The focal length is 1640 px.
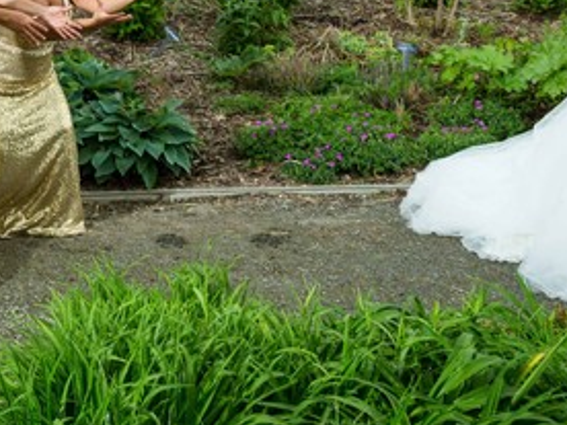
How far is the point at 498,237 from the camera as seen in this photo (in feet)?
24.2

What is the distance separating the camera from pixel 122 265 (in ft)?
23.5

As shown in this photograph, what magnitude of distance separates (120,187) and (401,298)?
2.37 meters

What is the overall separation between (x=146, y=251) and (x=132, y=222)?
0.57 metres

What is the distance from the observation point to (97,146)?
8599mm

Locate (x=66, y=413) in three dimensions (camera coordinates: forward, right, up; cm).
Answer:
(468, -62, -57)

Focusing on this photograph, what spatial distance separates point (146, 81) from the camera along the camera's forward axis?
10195 mm

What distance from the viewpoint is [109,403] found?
4.57 m

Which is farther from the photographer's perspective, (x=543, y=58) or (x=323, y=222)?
(x=543, y=58)

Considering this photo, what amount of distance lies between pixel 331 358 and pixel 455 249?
253cm

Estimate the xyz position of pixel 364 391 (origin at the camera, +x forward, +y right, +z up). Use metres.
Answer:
(4.88, 0.24, -0.52)

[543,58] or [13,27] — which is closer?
[13,27]

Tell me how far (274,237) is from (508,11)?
474cm

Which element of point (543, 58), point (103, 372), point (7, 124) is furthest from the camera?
point (543, 58)

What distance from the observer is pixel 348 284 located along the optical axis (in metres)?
6.97

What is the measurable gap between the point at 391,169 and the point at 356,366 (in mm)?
4124

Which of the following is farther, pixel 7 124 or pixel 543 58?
pixel 543 58

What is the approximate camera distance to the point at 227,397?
15.4ft

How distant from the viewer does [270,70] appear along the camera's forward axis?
10122mm

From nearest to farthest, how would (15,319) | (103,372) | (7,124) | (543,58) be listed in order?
(103,372)
(15,319)
(7,124)
(543,58)

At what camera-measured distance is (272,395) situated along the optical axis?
481 centimetres

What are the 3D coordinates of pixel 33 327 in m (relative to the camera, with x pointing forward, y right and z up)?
(5.39, -0.82, -0.38)

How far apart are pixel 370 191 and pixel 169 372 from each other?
404 centimetres
